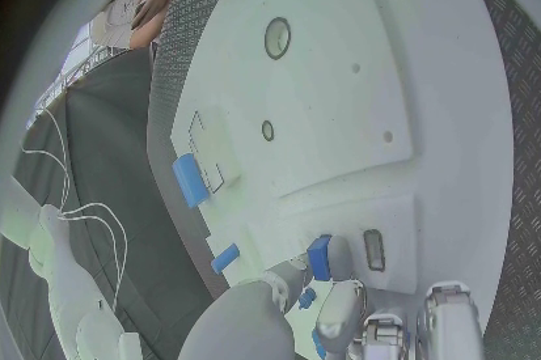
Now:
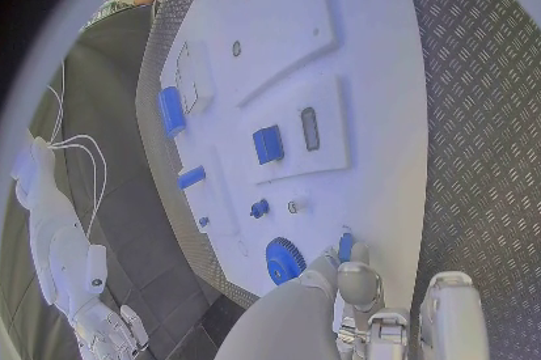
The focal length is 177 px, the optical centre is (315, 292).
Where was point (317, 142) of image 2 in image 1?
[382, 264]
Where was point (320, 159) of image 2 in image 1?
[384, 280]
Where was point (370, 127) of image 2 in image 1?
[440, 257]
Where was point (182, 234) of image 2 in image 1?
[211, 284]
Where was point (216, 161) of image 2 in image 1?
[252, 242]
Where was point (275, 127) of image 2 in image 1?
[331, 238]
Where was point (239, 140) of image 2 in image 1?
[279, 231]
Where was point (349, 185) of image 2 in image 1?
[411, 301]
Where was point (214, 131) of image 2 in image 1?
[246, 212]
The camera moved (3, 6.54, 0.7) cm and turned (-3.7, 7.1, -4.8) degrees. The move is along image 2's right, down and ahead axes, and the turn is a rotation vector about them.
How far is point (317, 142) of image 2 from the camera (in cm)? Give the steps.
Match in image 1: (382, 264)
Lens distortion: too large to triangulate
Estimated depth ~ 10.7 cm
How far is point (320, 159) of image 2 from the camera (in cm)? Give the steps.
Match in image 1: (384, 280)
Lens distortion: too large to triangulate
Estimated depth ~ 11.3 cm
